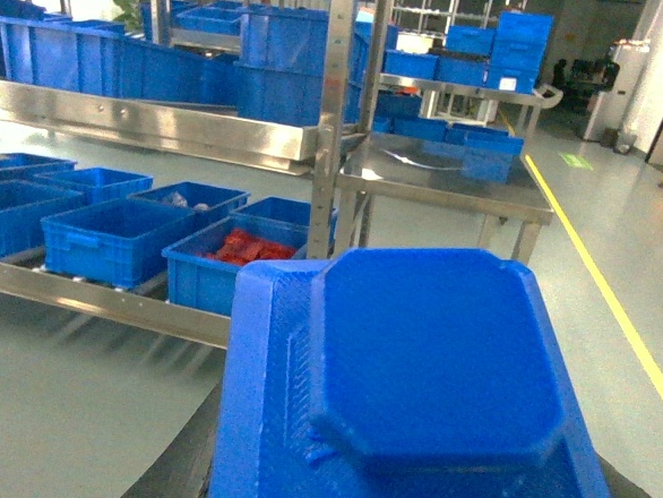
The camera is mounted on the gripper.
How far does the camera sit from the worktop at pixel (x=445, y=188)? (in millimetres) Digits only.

1171

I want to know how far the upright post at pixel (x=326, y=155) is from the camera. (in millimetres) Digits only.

1130

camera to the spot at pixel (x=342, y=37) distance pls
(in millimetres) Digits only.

1021

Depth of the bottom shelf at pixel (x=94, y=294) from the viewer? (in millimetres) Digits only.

1330

